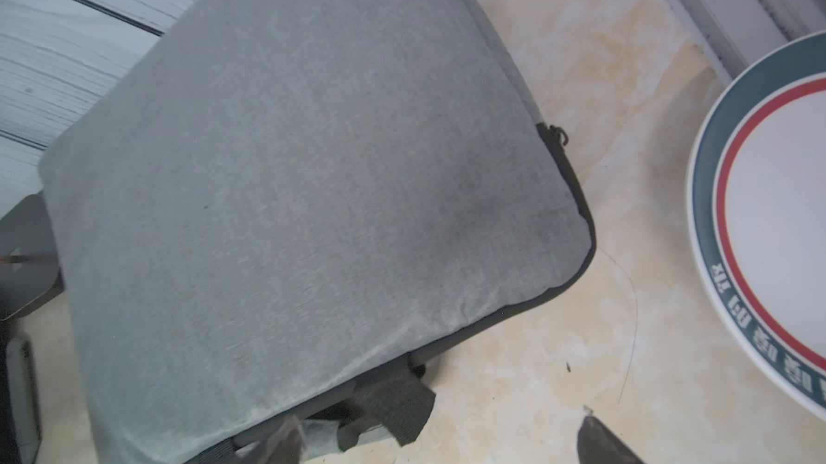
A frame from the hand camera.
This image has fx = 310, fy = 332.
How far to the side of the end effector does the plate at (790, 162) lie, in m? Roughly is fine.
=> 0.17 meters to the right
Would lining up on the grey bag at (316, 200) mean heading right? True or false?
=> False
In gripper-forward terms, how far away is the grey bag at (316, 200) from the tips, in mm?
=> About 108 millimeters
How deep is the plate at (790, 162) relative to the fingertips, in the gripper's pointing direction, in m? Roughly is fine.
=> About 0.09 meters
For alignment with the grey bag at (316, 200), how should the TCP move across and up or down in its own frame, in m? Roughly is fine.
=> 0.07 meters to the left, 0.03 meters up
